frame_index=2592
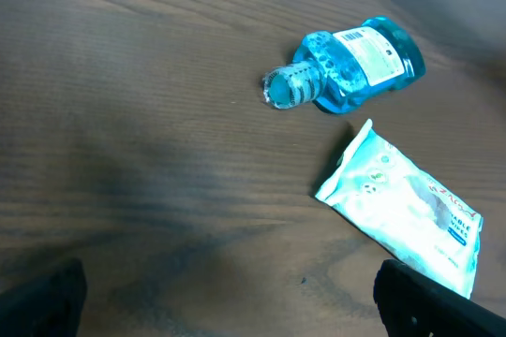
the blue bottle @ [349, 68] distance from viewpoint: 243 mm
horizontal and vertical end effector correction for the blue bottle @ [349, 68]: 98 mm right and 38 mm up
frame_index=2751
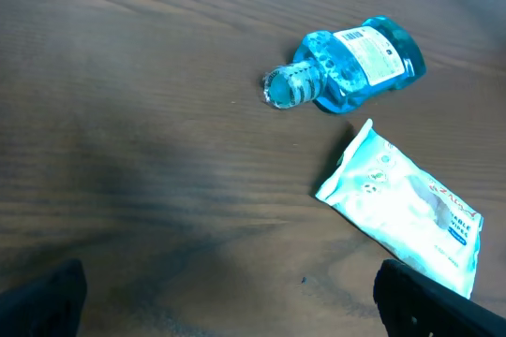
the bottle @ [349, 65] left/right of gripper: Right
